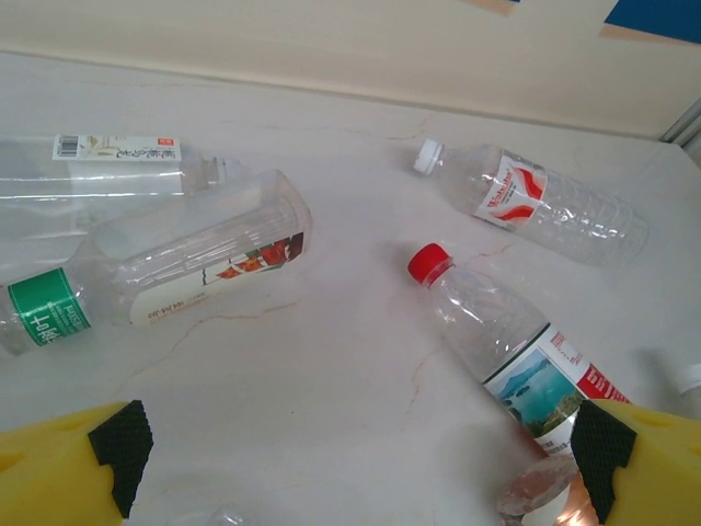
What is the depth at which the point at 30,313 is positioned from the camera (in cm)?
22.5

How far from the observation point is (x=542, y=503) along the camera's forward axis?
22.1 centimetres

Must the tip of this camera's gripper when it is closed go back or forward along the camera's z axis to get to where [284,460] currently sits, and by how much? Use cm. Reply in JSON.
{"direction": "forward", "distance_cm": 16.1}

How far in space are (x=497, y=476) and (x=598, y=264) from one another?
25.6cm

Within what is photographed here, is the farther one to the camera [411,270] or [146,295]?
[411,270]

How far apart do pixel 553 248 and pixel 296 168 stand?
26.6 cm

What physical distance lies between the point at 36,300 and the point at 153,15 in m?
0.337

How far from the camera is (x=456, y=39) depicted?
50.7cm

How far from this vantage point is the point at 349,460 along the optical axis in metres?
0.264

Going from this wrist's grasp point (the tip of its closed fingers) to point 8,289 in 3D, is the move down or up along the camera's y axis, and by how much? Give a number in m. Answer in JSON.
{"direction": "up", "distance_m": 0.020}

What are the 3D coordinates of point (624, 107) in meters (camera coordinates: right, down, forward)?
(0.411, -0.232, 0.641)

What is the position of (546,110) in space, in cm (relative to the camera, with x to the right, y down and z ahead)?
(28.1, -21.9, 61.6)

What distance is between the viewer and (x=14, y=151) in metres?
0.282

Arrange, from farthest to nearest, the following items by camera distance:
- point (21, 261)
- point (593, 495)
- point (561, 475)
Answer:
point (21, 261), point (561, 475), point (593, 495)

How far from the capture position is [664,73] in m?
0.603

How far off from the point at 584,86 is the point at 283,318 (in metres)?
0.550

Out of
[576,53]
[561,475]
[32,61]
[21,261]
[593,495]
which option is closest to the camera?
[593,495]

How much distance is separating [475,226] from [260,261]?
0.771ft

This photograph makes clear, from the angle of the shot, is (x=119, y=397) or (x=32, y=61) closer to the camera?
(x=119, y=397)

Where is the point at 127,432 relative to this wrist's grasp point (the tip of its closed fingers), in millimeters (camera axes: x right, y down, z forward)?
(-47, 0, -6)

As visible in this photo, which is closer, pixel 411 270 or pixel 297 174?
pixel 411 270

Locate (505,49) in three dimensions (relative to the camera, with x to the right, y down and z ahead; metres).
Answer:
(0.191, -0.262, 0.528)

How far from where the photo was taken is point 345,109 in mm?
492

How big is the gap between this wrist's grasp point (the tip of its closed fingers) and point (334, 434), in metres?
0.193

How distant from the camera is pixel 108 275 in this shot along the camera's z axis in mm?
238

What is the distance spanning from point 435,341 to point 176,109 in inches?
12.91

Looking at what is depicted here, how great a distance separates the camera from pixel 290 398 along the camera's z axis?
278 millimetres
